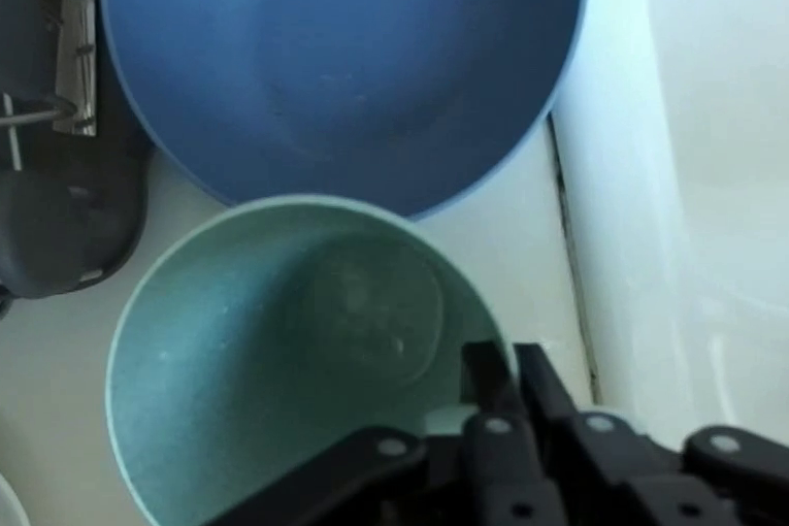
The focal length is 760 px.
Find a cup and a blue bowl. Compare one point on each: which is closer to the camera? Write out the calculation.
Cup: at (228, 349), depth ~ 22.0 cm
Blue bowl: at (338, 60), depth ~ 32.7 cm
Compare the depths: 22.0 < 32.7
Closer to the camera: cup
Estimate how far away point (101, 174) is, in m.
0.32
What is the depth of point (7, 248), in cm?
21.3
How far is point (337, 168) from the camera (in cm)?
31.9
